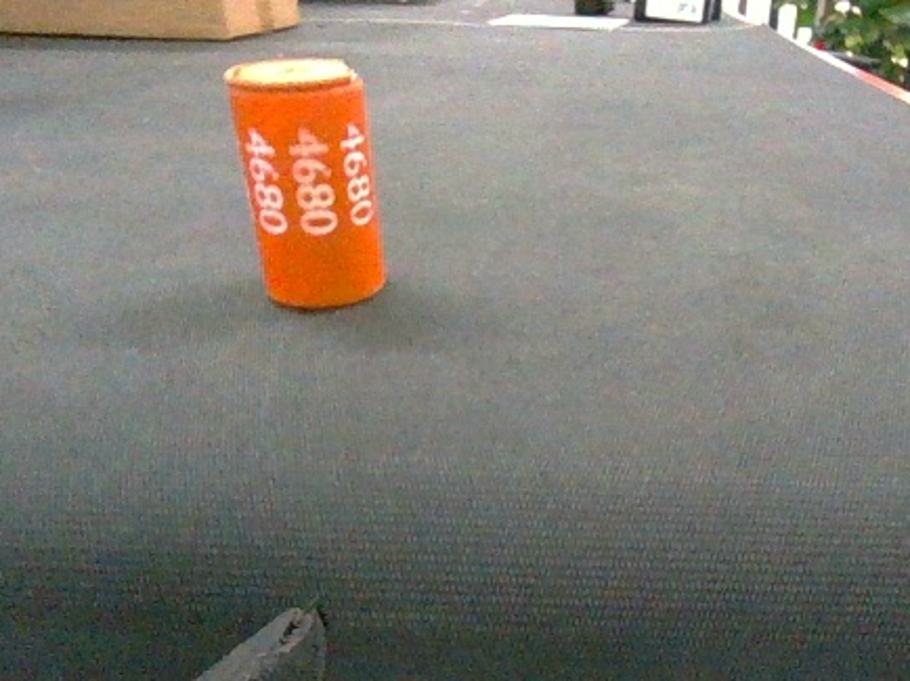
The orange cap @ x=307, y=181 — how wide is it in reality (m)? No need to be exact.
about 0.05 metres
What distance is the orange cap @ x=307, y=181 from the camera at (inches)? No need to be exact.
about 12 inches
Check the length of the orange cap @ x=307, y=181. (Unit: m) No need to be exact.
about 0.09 metres
